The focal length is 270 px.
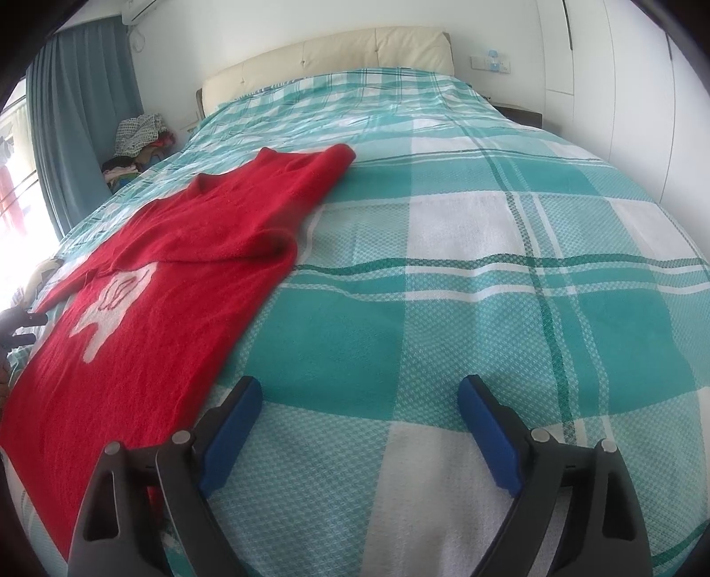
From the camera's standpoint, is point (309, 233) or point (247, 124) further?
point (247, 124)

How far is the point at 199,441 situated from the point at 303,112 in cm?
130.8

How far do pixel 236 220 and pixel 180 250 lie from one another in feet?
0.188

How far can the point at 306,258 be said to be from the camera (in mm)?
182

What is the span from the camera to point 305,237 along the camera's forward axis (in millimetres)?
198

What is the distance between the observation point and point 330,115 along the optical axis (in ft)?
2.616

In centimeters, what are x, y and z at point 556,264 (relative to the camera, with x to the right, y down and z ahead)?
(11.5, -2.3, 12.6)

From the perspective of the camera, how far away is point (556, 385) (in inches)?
3.45

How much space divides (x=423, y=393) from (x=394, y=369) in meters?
0.016

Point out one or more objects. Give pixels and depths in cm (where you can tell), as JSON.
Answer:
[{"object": "blue curtain", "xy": [80, 111]}, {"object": "red sweater", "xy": [169, 284], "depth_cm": 17.0}, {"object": "cream headboard", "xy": [337, 53]}]

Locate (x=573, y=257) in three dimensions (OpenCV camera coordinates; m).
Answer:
(0.130, -0.029, 0.125)

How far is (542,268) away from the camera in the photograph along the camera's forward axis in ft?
0.422

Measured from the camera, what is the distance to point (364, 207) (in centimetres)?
20.7

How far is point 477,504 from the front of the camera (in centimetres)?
6.4

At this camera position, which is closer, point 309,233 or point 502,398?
point 502,398

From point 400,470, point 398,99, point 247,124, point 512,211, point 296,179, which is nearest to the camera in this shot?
point 400,470

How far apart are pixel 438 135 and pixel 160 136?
242.6cm

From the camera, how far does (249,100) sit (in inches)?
45.83
